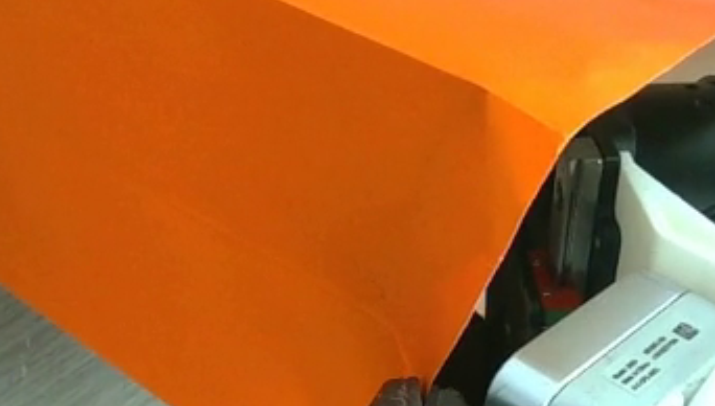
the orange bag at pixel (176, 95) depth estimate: 15.8cm
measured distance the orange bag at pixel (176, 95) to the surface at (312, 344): 4.8cm
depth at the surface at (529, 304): 17.4cm
